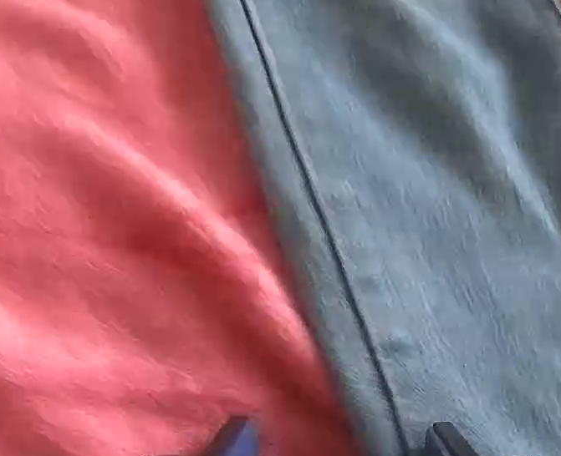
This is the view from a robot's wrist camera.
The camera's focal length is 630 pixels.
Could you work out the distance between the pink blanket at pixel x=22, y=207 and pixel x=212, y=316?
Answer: Looks like 6.3 cm.
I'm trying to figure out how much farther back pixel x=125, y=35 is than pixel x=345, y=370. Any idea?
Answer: Approximately 3.7 cm.
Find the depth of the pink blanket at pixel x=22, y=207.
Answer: Estimated at 16.8 cm.
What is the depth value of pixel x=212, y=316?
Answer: About 16.4 cm from the camera.
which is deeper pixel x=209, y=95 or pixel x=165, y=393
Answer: Pixel x=209, y=95 is the more distant one.
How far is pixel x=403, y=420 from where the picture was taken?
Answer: Roughly 15.7 cm.
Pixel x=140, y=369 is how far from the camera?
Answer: Maybe 16.0 cm.
